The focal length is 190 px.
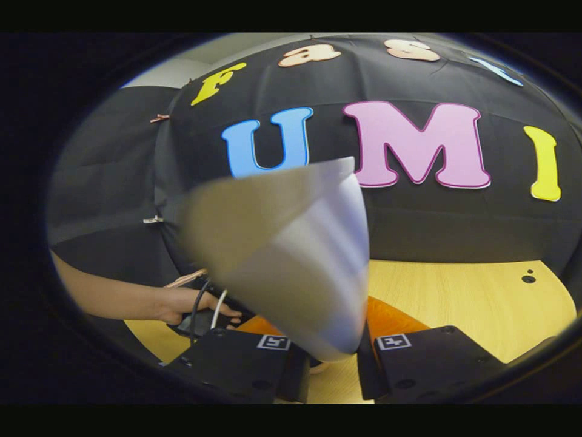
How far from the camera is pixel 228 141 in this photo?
57.3 centimetres

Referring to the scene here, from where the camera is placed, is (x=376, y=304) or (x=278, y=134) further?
(x=278, y=134)

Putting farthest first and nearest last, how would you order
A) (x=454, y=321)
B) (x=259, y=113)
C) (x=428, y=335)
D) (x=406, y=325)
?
1. (x=259, y=113)
2. (x=454, y=321)
3. (x=406, y=325)
4. (x=428, y=335)

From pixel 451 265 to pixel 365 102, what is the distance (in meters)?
0.605

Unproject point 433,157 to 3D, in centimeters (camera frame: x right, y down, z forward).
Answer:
(32.8, -18.2, 31.7)

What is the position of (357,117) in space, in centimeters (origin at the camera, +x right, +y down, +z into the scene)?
(14.9, -30.2, 37.7)

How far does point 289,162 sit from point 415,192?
1.189 feet

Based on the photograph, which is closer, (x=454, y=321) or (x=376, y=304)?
(x=376, y=304)

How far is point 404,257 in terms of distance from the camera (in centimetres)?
47.0

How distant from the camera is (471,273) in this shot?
0.980 feet

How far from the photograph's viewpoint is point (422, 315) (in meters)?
0.251

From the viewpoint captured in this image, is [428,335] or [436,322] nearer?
[428,335]

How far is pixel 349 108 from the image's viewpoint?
1.235ft

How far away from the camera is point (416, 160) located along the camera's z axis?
34.4 centimetres

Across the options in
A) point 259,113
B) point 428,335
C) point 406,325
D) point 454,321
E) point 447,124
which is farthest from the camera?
point 259,113

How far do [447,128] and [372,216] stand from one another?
369mm

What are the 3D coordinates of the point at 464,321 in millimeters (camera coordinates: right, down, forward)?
(336, 235, 169)

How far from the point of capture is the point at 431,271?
0.395 m

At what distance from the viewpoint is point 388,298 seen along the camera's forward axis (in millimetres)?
350

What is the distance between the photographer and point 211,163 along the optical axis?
0.609 metres

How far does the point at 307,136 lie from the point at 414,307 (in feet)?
1.857

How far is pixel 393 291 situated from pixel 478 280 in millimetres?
275
